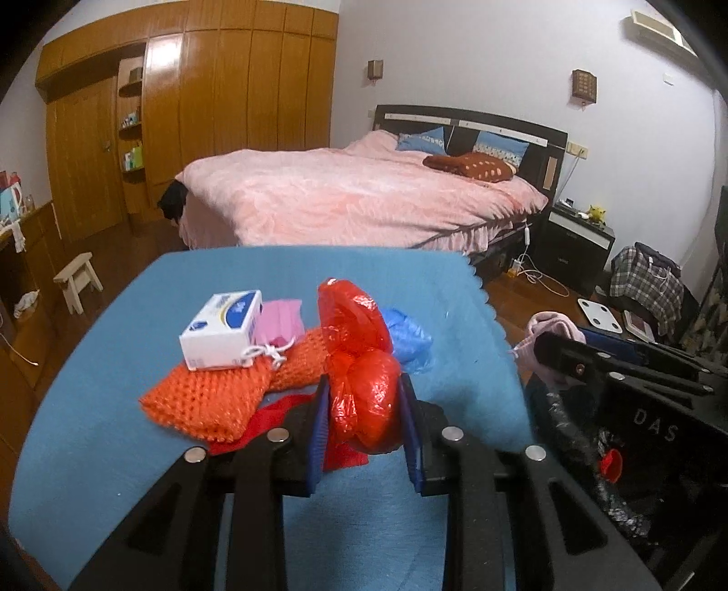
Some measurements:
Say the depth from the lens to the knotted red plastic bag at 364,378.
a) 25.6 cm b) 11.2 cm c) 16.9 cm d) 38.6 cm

b

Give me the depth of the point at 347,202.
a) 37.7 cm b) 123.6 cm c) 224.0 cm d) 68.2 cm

d

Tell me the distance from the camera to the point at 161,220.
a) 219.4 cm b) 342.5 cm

a

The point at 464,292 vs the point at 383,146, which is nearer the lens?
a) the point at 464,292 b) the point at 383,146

a

